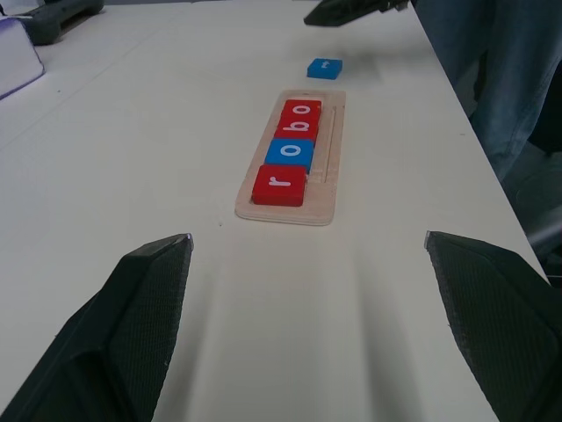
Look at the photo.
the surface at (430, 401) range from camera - 12.1 cm
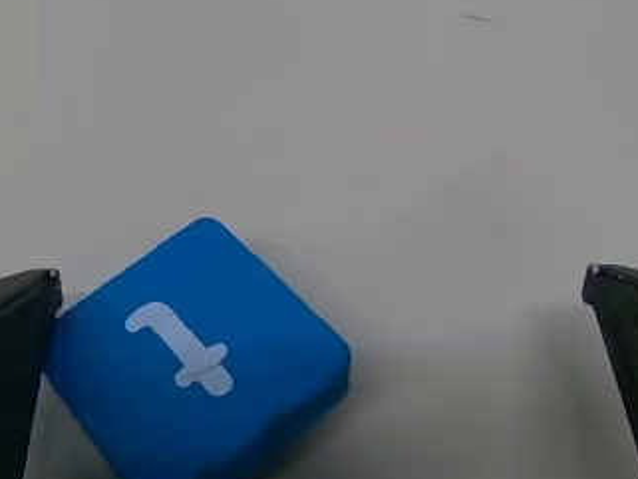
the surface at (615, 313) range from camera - 9.8 cm
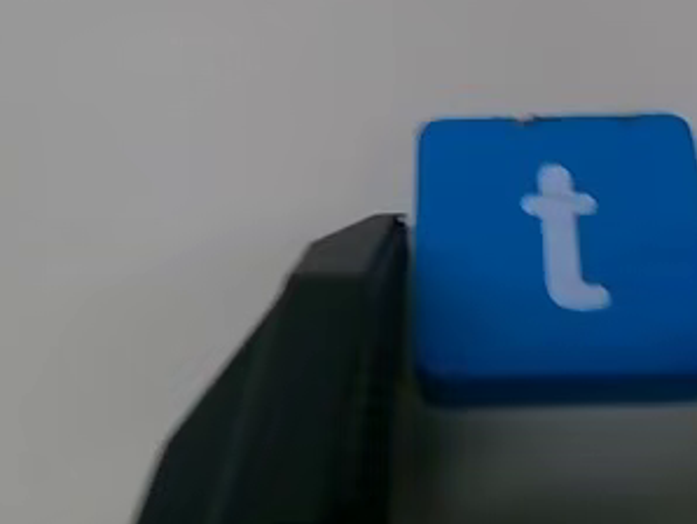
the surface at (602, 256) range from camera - 9.0 cm
